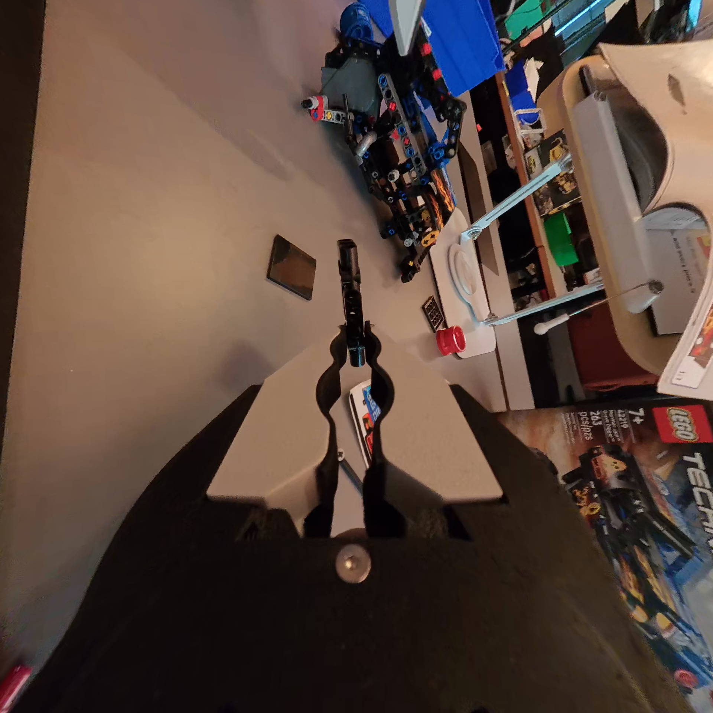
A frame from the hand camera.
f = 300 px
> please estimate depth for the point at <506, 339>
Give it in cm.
52.9
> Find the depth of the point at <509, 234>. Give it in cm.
191.1
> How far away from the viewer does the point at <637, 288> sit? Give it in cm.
25.3
